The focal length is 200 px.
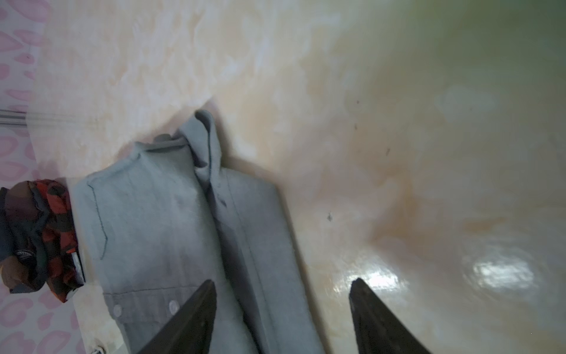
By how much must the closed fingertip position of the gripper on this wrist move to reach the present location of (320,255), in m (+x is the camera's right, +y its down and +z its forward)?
(0.027, -0.002, 0.037)

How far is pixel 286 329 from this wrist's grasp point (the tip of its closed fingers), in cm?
7.4

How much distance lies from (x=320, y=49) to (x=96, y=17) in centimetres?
32.3

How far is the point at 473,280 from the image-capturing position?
3.62 inches

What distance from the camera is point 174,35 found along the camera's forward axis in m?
0.18

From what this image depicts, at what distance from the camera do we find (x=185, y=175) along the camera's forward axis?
0.15m

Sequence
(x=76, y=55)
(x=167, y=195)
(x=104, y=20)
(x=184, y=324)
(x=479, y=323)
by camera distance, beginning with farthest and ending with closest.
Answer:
(x=76, y=55)
(x=104, y=20)
(x=167, y=195)
(x=479, y=323)
(x=184, y=324)

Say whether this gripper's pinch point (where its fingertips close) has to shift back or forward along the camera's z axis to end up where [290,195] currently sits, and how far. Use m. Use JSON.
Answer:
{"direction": "forward", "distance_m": 0.043}

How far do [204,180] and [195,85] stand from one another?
0.08 metres

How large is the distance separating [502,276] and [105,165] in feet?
1.40

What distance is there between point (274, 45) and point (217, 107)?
6.4cm

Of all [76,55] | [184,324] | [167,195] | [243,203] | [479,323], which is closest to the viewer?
[184,324]

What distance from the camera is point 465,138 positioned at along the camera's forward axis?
0.287 ft

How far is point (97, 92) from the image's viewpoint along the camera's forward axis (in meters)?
0.28

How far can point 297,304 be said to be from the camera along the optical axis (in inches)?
5.52

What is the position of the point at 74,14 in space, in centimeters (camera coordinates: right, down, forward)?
(-30.7, -22.7, 29.3)

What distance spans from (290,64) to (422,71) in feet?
0.23

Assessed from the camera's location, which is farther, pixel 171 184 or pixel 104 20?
pixel 104 20

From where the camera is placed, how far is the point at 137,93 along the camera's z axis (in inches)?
8.94

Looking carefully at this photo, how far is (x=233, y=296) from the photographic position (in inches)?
6.05

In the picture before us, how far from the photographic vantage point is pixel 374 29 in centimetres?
10.0

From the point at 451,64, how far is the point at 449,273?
91 millimetres

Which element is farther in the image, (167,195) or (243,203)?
(167,195)

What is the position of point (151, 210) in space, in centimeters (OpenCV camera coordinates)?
(-11.7, 2.8, 17.9)

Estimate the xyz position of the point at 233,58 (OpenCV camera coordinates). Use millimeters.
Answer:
(-35, -84, 148)

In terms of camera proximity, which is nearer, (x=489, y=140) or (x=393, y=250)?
(x=489, y=140)

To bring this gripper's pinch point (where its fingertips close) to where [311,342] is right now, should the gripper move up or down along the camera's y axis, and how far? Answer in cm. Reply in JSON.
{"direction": "down", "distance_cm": 5.8}
